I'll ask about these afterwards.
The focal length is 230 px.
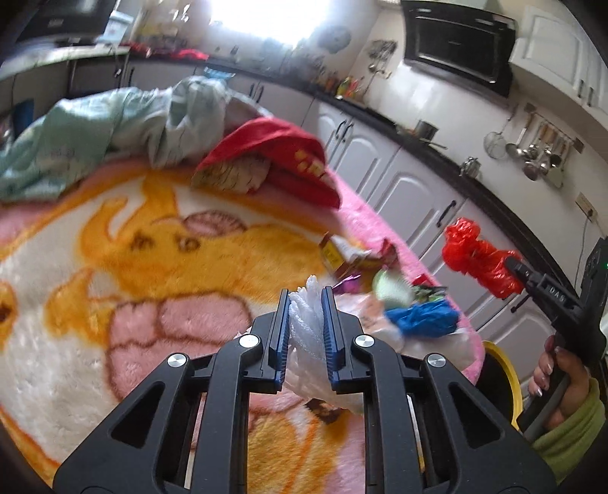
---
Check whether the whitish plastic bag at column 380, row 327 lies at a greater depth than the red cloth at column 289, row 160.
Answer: no
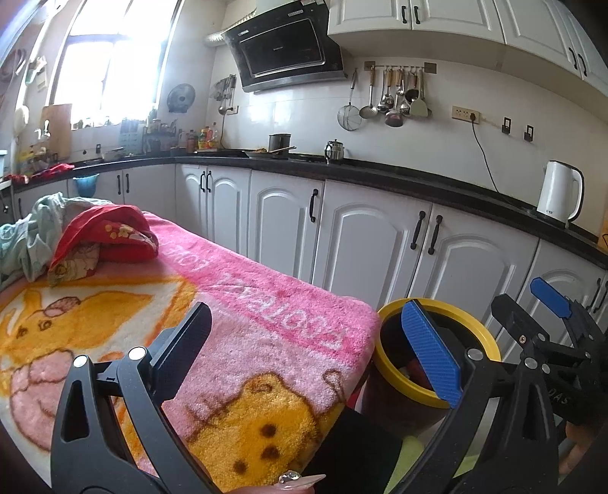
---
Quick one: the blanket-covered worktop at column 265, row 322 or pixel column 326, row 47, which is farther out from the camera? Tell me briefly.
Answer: Pixel column 326, row 47 is further away.
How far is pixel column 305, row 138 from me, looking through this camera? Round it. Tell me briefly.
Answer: It's 148 centimeters away.
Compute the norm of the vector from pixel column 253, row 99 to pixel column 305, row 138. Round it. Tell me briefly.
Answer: My estimate is 66 centimeters.
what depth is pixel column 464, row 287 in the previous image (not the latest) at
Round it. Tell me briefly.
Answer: That's 73 centimeters.
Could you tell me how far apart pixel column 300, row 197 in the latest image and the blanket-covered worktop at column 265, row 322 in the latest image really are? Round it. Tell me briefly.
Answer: The distance is about 69 centimeters.
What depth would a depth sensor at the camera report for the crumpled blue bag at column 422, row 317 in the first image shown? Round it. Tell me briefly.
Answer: Maybe 20 centimeters.
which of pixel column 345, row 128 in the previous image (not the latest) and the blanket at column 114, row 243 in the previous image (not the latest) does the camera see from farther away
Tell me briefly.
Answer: Pixel column 345, row 128 in the previous image (not the latest) lies farther out.
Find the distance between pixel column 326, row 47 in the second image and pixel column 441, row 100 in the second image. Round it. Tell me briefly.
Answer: About 73 centimeters, straight-line.
